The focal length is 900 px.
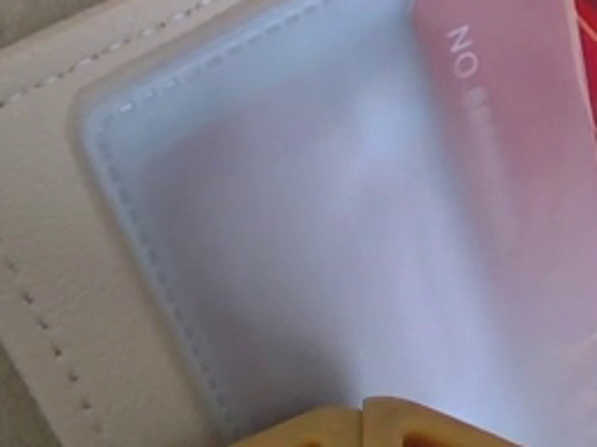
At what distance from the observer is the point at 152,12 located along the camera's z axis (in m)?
0.080

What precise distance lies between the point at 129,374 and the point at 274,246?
19mm

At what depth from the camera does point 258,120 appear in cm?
8.6

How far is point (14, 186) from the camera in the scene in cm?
8.0

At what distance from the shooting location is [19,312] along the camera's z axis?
3.31 inches

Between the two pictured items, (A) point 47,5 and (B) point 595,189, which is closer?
(A) point 47,5

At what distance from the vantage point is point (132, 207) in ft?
0.277

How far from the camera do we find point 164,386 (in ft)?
0.311

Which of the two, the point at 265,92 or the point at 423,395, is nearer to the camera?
the point at 265,92

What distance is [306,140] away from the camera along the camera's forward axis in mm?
89

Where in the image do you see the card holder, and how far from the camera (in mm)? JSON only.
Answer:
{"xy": [290, 237], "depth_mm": 92}

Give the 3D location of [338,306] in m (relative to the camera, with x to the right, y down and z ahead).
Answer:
(0.004, 0.009, 0.097)

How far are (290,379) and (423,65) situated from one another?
0.036 meters

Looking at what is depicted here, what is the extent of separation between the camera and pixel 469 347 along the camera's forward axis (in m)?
0.107

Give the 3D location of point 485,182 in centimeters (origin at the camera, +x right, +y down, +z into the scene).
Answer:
(2.1, -0.5, 9.9)

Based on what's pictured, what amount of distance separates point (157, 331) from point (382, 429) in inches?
0.95

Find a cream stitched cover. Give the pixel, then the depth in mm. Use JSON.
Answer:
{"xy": [14, 237], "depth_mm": 81}
